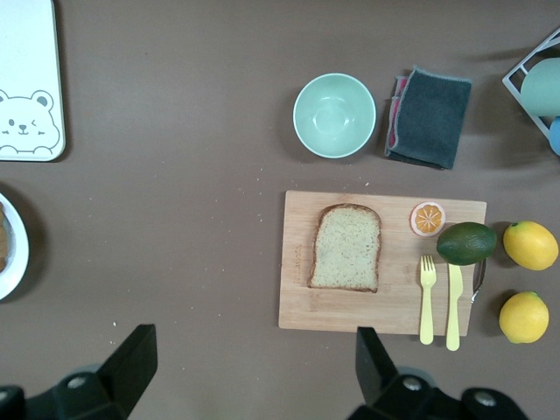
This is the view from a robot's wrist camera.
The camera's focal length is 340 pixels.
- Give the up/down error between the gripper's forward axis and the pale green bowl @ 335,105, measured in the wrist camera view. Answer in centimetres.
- That's 18.1 centimeters up, gripper frame.
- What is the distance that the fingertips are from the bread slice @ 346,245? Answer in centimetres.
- About 39.2 centimeters from the bread slice @ 346,245.
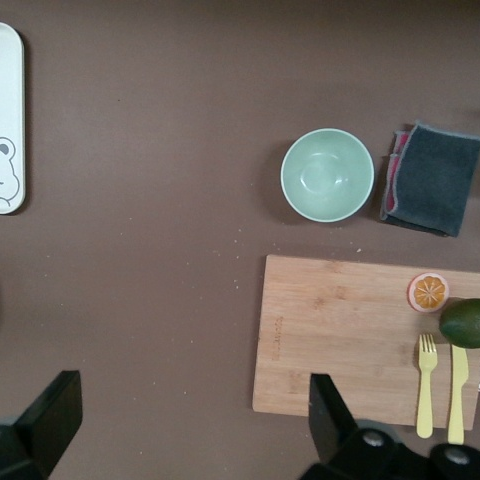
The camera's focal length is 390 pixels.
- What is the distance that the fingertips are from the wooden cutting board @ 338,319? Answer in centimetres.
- About 43.6 centimeters from the wooden cutting board.
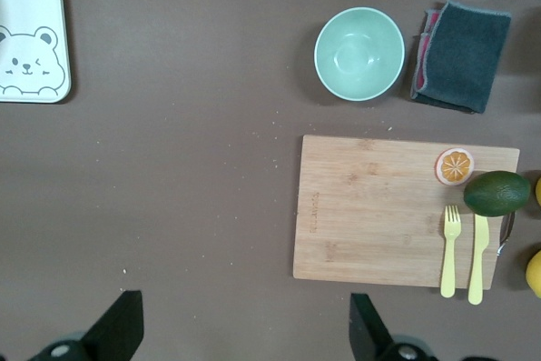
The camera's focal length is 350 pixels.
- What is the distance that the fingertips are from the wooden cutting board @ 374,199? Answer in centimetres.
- About 42.2 centimeters from the wooden cutting board.
